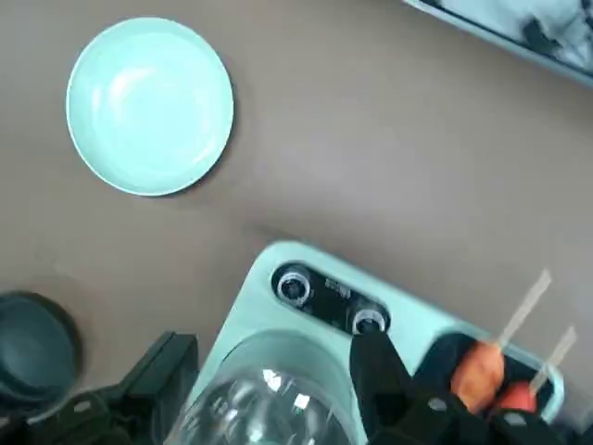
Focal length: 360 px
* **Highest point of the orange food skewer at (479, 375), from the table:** 0.077 metres
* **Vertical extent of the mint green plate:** 0.019 metres
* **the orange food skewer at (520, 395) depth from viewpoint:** 0.354 metres
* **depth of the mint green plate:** 0.424 metres
